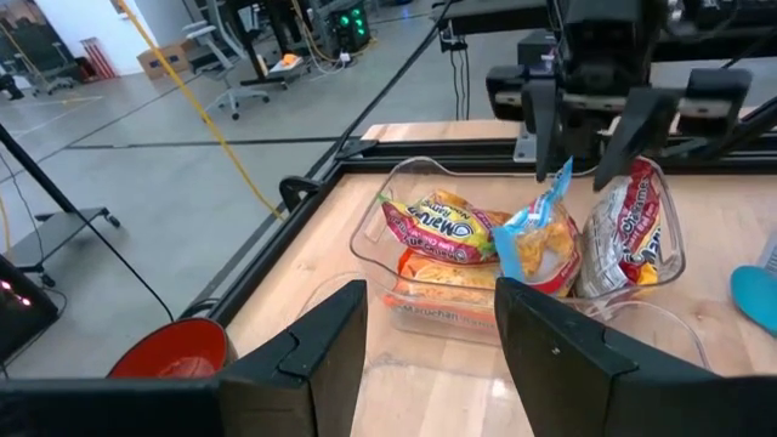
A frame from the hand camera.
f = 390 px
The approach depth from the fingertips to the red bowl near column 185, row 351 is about 211 millimeters.
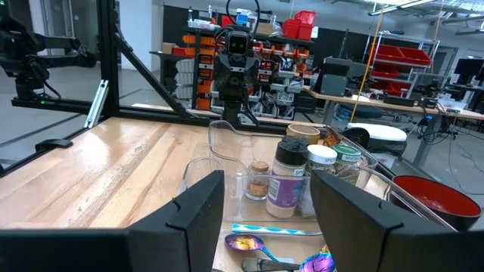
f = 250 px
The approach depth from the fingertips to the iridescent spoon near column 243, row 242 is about 139 millimeters.
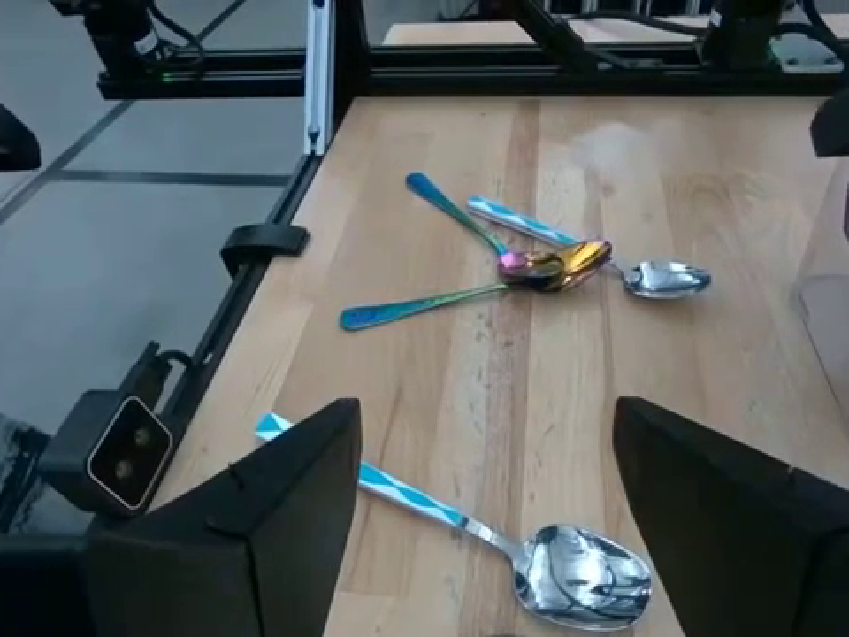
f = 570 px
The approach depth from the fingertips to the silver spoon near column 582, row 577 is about 80 millimeters.
